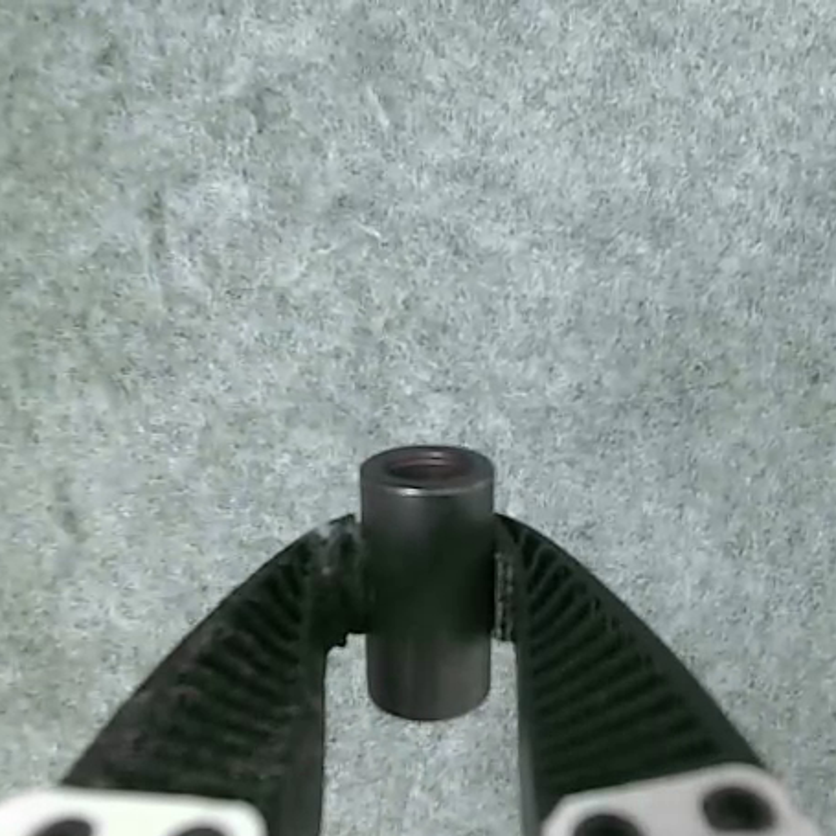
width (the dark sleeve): 1.9 centimeters
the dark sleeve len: 4.3 centimeters
